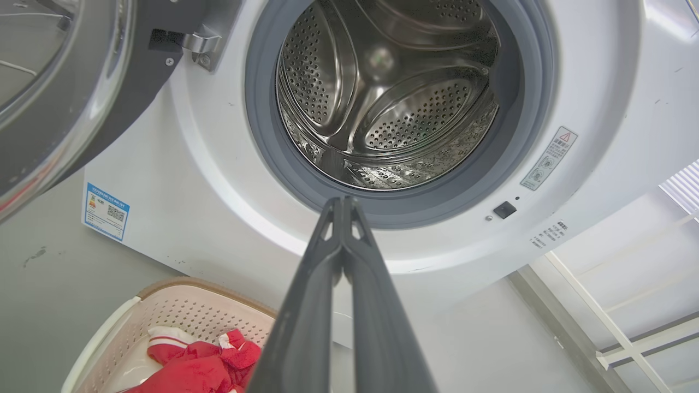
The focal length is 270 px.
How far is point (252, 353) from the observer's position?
0.45 metres

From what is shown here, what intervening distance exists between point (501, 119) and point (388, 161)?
42.2 cm

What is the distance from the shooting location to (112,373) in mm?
357

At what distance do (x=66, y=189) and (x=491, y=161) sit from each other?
0.72 m

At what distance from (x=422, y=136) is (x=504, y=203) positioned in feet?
1.34

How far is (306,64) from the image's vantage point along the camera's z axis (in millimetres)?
666

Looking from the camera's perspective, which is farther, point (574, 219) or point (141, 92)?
point (574, 219)

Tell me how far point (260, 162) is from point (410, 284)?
30.7 cm

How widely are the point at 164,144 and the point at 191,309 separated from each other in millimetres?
255

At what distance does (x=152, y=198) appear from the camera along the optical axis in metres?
0.40

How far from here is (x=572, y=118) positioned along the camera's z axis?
294mm

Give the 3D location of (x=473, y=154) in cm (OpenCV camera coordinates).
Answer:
(18.5, -5.0, 39.5)

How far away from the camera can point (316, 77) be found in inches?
26.76

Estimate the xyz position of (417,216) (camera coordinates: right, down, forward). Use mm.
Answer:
(101, 41, 392)

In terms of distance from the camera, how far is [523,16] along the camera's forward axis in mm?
242

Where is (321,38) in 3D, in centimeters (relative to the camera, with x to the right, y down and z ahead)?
(-5.9, -34.9, 62.3)

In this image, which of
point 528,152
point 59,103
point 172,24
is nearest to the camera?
point 59,103

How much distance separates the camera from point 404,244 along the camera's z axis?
1.406 ft

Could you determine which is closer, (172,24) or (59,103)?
(59,103)

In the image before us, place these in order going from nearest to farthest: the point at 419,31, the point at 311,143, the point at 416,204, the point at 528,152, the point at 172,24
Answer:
the point at 172,24, the point at 528,152, the point at 416,204, the point at 419,31, the point at 311,143

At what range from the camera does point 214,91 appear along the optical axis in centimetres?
31.9

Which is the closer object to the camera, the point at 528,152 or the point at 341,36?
the point at 528,152

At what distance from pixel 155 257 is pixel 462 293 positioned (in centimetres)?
54.8
